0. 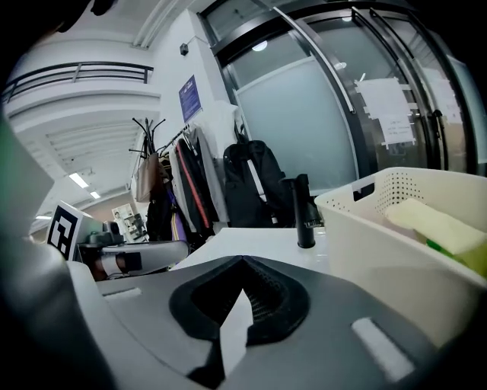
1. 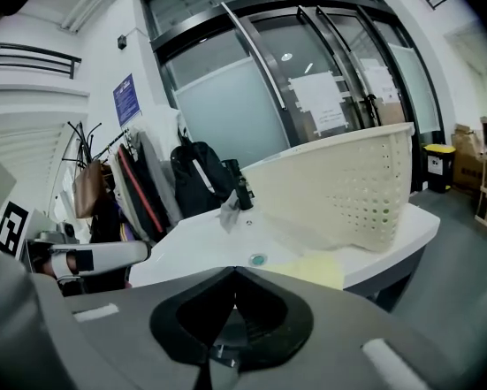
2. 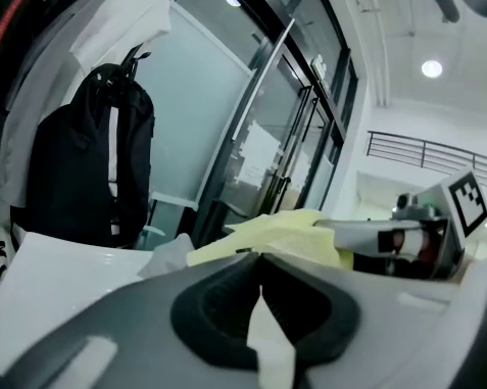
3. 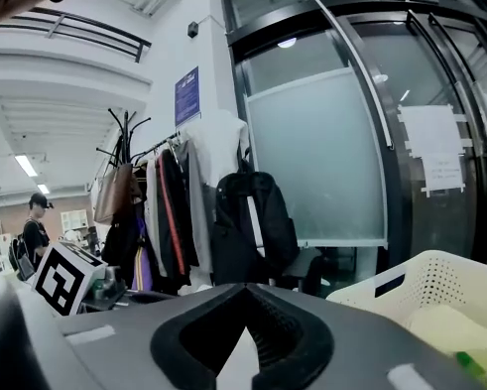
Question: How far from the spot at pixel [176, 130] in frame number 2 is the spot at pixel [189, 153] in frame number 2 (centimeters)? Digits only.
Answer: 19

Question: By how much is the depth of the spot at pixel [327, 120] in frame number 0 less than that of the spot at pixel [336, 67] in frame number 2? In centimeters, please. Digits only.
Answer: 145

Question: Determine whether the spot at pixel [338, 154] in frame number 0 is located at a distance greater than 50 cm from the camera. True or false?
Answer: true

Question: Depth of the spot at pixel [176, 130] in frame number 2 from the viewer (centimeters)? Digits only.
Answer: 95

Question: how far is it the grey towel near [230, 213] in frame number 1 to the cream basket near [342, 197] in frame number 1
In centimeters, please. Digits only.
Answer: 34

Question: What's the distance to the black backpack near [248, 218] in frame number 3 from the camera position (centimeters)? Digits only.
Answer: 58

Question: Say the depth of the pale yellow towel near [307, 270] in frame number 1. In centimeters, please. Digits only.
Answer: 16

